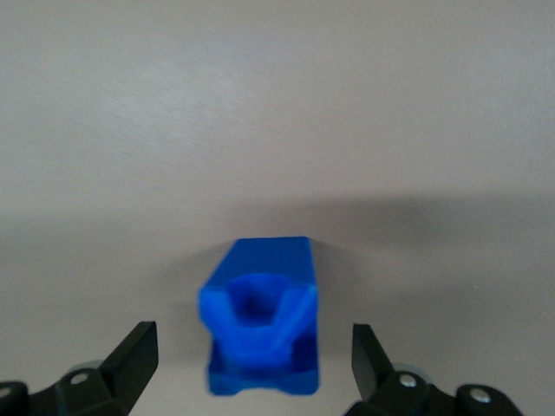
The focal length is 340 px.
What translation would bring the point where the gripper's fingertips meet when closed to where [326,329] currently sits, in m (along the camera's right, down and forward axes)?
(0.039, 0.025, 0.059)

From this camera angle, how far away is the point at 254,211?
205mm

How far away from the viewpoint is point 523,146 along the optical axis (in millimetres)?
192

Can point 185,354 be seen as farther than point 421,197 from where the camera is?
Yes

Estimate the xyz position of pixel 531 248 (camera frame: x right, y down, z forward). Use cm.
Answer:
(15.1, 2.4, 20.0)

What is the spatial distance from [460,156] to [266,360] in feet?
0.515

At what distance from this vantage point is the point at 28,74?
0.199 m

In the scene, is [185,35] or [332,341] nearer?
[185,35]

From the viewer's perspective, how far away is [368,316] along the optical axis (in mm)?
211

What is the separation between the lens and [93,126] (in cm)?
20.1

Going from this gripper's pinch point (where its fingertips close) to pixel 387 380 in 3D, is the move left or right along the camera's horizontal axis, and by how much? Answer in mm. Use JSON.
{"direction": "right", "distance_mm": 40}

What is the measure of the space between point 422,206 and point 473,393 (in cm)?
12.6

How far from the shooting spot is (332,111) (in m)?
0.194

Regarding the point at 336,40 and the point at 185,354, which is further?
the point at 185,354

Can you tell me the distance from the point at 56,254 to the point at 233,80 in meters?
0.158

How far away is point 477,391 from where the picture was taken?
0.296ft

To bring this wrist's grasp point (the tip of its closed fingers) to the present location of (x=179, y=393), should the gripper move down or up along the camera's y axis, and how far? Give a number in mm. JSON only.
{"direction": "down", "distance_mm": 72}

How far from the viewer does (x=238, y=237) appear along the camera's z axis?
20.7 cm

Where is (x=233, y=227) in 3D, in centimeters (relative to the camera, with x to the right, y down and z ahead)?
(-2.9, 1.2, 20.7)

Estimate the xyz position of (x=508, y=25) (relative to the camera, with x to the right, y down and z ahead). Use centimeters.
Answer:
(12.6, -10.1, 18.3)

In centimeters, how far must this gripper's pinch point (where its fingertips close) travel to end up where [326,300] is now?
6.8

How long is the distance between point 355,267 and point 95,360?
0.184 m

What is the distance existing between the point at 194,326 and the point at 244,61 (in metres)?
0.168

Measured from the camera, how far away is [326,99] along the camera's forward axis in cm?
19.3

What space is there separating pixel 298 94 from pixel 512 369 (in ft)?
0.719
